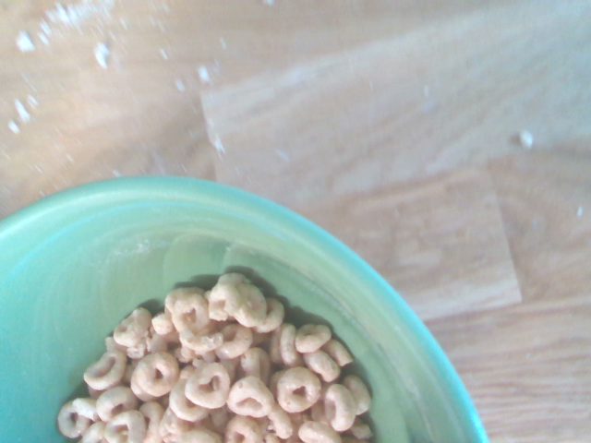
Input: Let me know the depth of the spot at pixel (417,272). Answer in a sentence.
Output: The distance between the camera and the spot at pixel (417,272) comes out to 7.4 inches.
Input: What distance separates the spot at pixel (529,107) from the camera? Answer in a sentence.
Output: The distance from the camera to the spot at pixel (529,107) is 7.3 inches.
Input: depth of the spot at pixel (192,13)
Answer in a sentence.
Output: From the lens, the spot at pixel (192,13) is about 8.3 inches away.
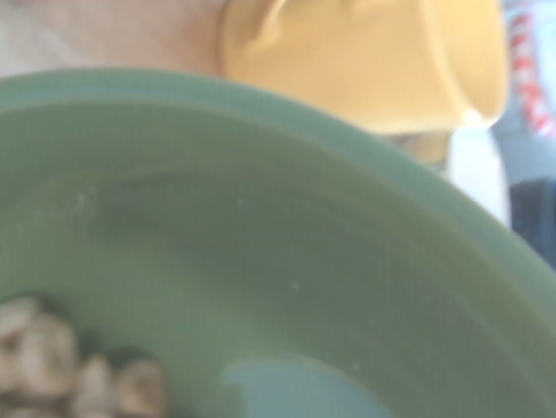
Input: Let me know the depth of the yellow mug at (373,31). Answer in a sentence.
Output: The distance between the camera and the yellow mug at (373,31) comes out to 15.0 inches.
Input: What distance separates the spot at pixel (150,10) from the camera? Answer in a sentence.
Output: The distance from the camera to the spot at pixel (150,10) is 16.1 inches.
Input: depth of the spot at pixel (478,23)
Answer in a sentence.
Output: From the lens, the spot at pixel (478,23) is about 17.1 inches away.
